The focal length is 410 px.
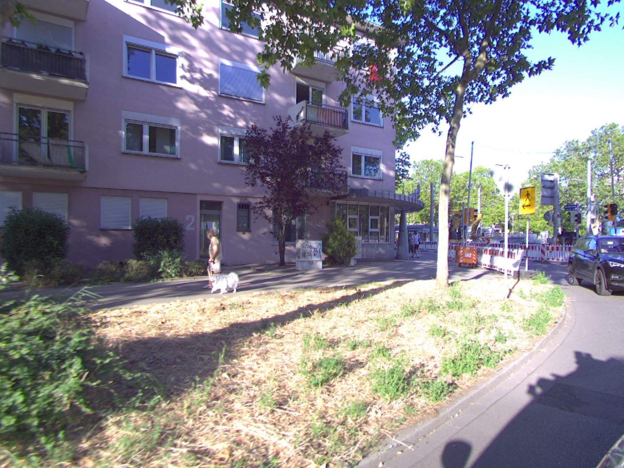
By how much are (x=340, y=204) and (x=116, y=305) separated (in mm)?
14096

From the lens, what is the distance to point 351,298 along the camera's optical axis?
8.54 meters

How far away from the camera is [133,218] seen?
15.4 metres

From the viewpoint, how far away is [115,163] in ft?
49.6

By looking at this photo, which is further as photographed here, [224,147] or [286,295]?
[224,147]

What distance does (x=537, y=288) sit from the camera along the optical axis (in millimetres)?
10182

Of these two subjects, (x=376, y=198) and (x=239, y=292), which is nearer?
(x=239, y=292)

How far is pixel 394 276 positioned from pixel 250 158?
22.4 feet

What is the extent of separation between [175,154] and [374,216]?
10631mm

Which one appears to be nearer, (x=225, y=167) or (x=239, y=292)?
(x=239, y=292)

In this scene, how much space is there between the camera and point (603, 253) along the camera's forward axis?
11859 millimetres

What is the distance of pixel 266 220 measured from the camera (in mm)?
18470

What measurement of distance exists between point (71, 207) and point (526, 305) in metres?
14.4

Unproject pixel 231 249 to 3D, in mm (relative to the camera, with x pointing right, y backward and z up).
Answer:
(-3472, -17616, -636)

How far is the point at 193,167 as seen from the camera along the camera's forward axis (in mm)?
16677

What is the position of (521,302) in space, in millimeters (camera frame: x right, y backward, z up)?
(4281, -8494, -1358)

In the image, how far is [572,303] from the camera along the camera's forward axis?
9635mm

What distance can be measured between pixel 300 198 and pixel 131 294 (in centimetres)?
886

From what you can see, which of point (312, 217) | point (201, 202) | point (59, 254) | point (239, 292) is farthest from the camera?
point (312, 217)

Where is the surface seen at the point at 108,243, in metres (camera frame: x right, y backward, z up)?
(-7.52, -15.04, -0.35)

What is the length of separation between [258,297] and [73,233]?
957cm

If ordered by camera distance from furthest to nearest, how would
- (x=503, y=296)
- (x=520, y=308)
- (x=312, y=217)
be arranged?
(x=312, y=217)
(x=503, y=296)
(x=520, y=308)

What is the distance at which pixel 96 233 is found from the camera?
14.8 meters
